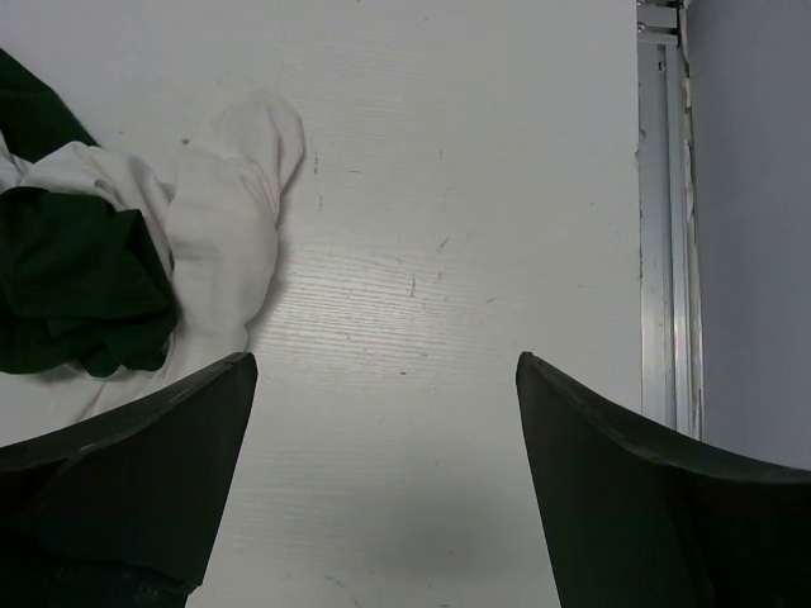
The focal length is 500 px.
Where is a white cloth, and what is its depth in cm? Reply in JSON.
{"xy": [237, 164], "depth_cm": 38.9}
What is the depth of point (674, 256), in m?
0.423
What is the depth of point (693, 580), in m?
0.064
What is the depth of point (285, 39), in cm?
43.7
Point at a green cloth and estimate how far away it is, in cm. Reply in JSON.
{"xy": [85, 290], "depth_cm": 32.3}
